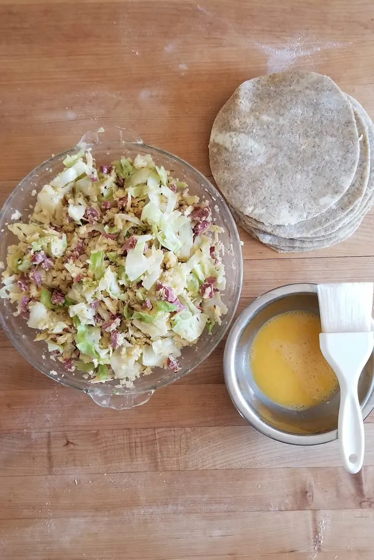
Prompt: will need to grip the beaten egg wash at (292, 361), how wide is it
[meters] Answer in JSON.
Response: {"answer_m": 0.099}

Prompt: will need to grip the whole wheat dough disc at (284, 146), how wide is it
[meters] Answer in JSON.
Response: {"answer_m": 0.154}

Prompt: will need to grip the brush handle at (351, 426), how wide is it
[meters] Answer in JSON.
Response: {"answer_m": 0.023}

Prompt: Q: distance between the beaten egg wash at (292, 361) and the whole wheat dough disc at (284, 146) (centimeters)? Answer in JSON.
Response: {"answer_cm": 22.2}

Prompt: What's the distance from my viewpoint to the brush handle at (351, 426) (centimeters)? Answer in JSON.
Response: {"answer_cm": 70.5}

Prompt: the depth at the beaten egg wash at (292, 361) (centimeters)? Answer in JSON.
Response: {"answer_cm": 76.4}

